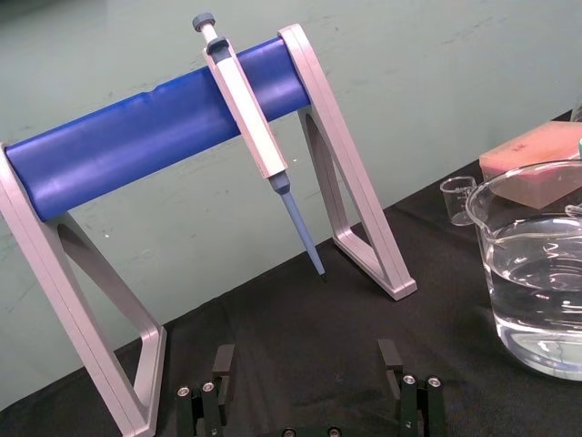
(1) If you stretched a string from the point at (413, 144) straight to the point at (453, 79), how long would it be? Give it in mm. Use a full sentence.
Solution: The estimated distance from the point at (453, 79) to the point at (413, 144) is 177 millimetres.
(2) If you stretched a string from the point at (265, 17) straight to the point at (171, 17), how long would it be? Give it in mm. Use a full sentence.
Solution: The estimated distance from the point at (171, 17) to the point at (265, 17) is 170 millimetres.
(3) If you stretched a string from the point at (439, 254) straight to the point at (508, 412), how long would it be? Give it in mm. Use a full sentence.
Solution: The estimated distance from the point at (508, 412) to the point at (439, 254) is 193 millimetres.
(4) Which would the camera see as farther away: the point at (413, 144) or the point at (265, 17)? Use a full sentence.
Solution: Of the point at (413, 144) and the point at (265, 17), the one farther from the camera is the point at (413, 144).
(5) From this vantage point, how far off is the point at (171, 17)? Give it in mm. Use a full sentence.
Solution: Looking through the camera, the point at (171, 17) is about 623 millimetres away.
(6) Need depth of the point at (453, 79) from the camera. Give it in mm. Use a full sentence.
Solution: In this image, the depth of the point at (453, 79) is roughly 852 millimetres.
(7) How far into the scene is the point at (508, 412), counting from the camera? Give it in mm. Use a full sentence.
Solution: The distance between the lens and the point at (508, 412) is 243 millimetres.
